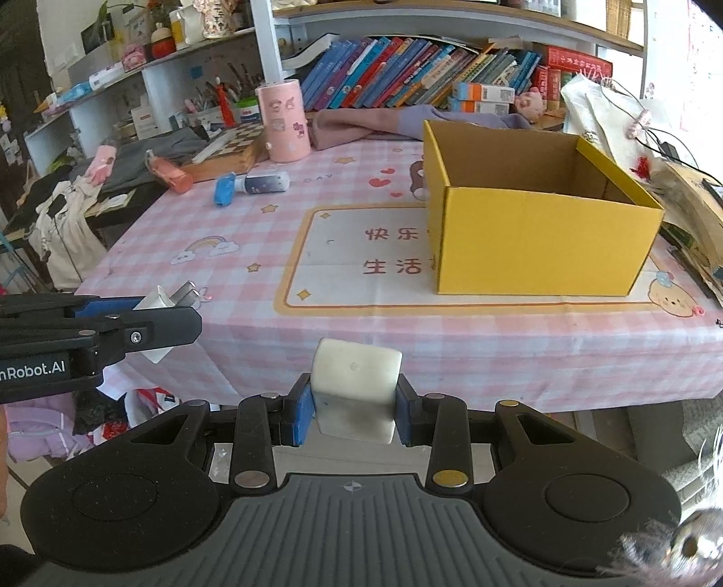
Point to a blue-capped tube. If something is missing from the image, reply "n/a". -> (253, 185)
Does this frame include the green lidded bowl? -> No.
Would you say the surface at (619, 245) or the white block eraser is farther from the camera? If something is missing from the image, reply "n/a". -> The surface at (619, 245).
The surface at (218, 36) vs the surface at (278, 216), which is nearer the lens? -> The surface at (278, 216).
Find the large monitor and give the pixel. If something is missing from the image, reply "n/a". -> n/a
